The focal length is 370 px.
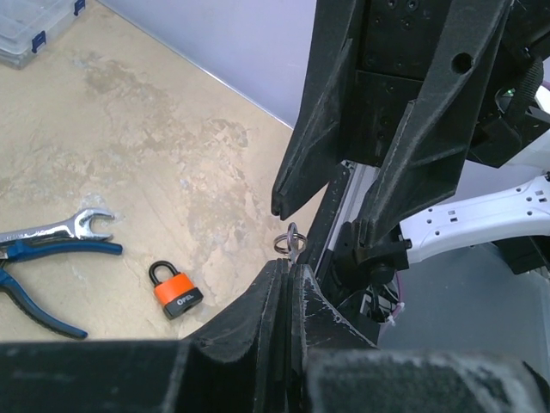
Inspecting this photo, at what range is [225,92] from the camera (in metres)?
0.710

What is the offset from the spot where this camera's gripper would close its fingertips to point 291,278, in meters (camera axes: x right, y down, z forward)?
(-0.001, -0.002, -0.025)

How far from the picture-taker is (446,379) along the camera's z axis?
30 mm

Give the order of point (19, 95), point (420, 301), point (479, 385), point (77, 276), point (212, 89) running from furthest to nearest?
point (212, 89) > point (420, 301) > point (19, 95) > point (77, 276) > point (479, 385)

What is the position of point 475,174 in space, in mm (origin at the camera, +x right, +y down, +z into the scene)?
(403, -65, 704)

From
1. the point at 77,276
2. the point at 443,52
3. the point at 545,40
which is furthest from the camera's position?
the point at 77,276

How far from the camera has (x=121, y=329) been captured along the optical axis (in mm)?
430

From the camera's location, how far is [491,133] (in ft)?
0.837

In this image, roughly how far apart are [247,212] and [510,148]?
39.3cm

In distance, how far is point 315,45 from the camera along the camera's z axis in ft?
0.537

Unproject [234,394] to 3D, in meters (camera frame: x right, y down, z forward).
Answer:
(-0.005, 0.025, 0.050)

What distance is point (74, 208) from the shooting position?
482 millimetres

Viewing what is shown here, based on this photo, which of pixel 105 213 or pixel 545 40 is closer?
pixel 545 40

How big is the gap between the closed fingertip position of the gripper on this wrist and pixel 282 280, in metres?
0.027

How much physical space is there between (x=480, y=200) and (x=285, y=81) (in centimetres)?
43.6

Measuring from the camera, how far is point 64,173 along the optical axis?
502mm

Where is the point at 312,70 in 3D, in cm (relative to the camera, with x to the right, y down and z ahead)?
(1.7, -5.9, 16.0)

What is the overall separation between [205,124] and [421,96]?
0.547 m

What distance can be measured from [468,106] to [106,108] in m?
0.553

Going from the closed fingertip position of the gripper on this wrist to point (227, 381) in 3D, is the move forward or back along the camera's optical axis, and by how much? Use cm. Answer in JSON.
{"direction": "back", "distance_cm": 10.2}

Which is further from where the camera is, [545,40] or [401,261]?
[401,261]

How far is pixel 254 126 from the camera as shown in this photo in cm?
69.4

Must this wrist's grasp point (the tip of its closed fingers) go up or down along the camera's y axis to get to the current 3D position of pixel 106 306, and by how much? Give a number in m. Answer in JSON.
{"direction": "down", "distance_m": 0.088}

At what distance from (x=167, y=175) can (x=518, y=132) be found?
0.454 metres

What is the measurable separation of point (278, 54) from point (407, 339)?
54.9 cm

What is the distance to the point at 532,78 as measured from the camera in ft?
0.766

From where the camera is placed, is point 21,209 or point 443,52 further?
point 21,209
